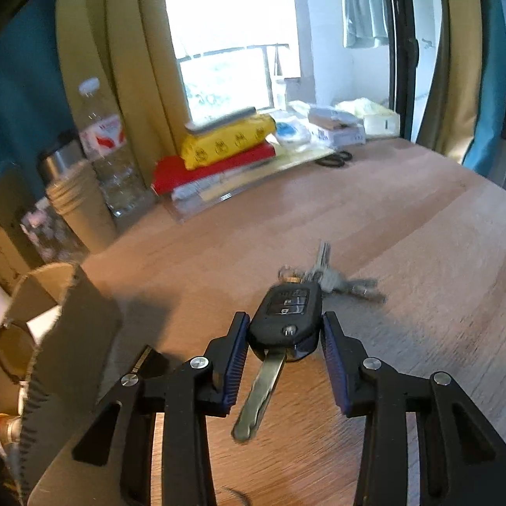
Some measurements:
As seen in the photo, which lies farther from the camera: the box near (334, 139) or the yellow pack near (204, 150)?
The box is further away.
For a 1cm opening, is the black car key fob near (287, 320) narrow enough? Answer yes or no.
no
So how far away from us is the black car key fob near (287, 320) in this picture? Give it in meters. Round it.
Close to 0.11m.
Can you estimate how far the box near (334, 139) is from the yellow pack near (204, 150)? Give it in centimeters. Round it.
20cm
